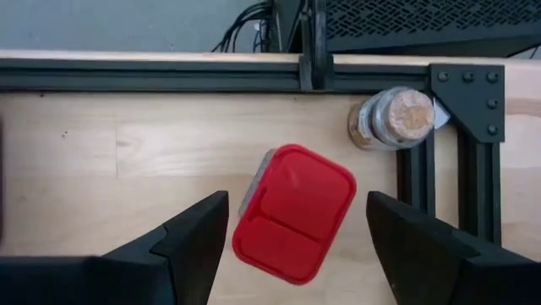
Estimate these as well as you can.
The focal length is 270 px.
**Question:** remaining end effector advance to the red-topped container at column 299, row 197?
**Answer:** 0.024 m.

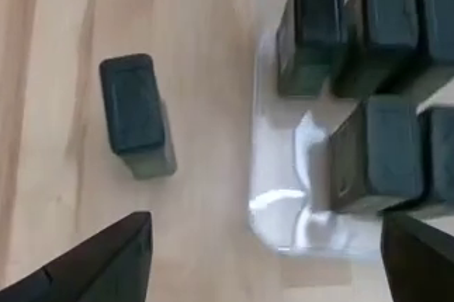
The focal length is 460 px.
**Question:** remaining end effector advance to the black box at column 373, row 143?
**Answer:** 0.137 m.

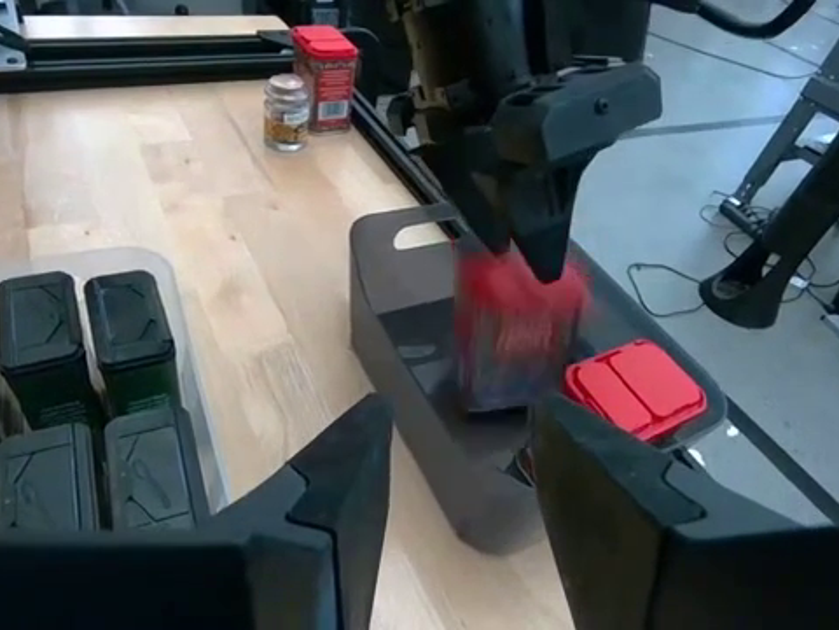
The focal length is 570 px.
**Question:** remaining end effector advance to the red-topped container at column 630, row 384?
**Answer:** 0.151 m.

